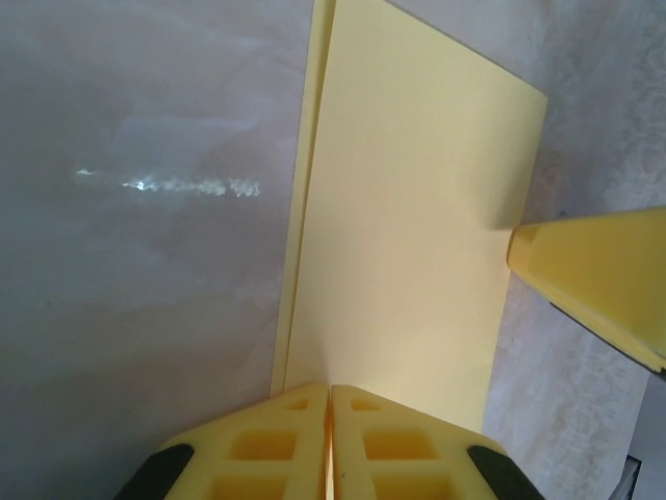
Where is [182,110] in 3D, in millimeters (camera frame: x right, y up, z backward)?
(-21, 21, -60)

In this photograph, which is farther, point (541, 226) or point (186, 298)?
point (541, 226)

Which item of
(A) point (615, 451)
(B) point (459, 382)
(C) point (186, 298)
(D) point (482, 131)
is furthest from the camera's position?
(A) point (615, 451)

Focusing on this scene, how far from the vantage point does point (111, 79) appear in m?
0.053

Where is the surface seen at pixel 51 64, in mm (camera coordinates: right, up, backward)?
(-33, 23, -49)

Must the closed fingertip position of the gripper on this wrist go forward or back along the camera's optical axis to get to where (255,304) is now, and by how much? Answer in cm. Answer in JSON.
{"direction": "back", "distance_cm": 1.7}

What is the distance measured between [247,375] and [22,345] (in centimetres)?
3.7

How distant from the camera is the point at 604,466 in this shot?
361 mm

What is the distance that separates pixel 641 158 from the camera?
0.743 feet

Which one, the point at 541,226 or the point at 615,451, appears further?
the point at 615,451

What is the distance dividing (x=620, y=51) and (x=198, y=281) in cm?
19.8

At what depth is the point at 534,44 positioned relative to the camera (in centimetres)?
12.2

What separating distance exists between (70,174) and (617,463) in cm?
53.1

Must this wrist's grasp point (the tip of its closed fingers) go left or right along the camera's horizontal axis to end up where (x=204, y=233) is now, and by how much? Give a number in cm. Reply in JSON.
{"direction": "left", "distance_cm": 2.1}

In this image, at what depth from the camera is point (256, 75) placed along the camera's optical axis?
66 millimetres

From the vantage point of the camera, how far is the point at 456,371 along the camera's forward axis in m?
0.135

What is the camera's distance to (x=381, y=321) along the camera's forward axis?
10.2 cm

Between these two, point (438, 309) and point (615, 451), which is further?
point (615, 451)

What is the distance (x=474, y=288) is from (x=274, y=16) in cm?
9.8

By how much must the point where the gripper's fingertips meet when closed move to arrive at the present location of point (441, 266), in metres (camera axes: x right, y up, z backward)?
(0.032, 0.031, -0.021)

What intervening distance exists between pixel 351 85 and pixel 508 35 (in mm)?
62

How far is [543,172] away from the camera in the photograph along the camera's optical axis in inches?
5.74

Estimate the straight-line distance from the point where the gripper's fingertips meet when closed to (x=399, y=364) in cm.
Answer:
2.7

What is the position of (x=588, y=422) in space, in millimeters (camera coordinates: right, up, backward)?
(183, -117, -282)

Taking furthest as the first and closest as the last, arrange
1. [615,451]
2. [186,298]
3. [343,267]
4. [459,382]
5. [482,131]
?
1. [615,451]
2. [459,382]
3. [482,131]
4. [343,267]
5. [186,298]

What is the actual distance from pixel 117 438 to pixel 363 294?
56mm

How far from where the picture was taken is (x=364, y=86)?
0.269 feet
